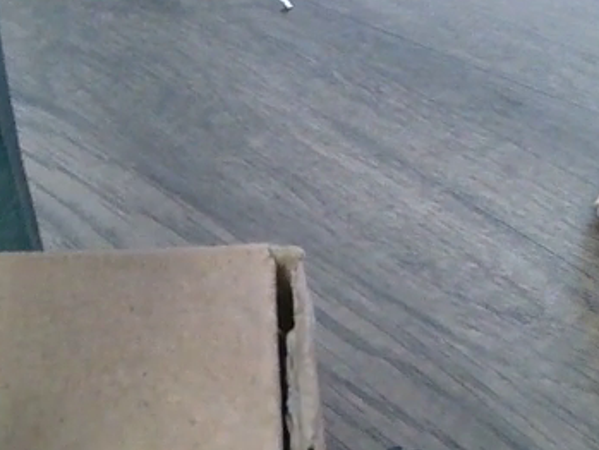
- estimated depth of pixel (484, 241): 0.207 metres
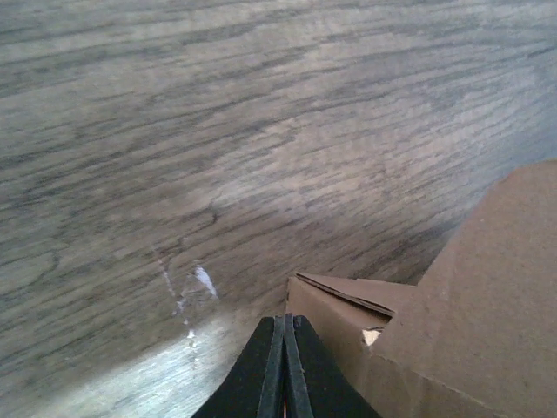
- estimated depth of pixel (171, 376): 0.108 metres
